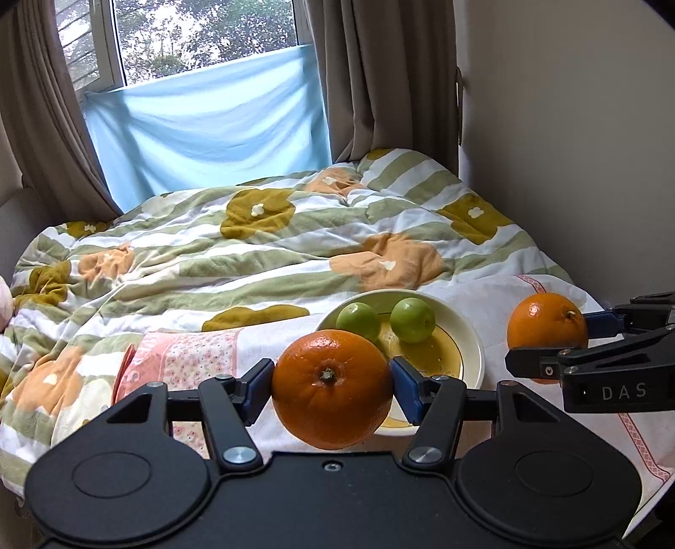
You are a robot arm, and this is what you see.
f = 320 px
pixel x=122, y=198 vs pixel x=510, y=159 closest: pixel x=510, y=159
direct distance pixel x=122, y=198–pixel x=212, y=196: 28.2 inches
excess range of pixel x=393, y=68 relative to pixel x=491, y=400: 35.9 inches
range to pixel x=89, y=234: 43.4 inches
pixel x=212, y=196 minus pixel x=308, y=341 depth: 37.0 inches
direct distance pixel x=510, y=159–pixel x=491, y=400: 48.8 inches
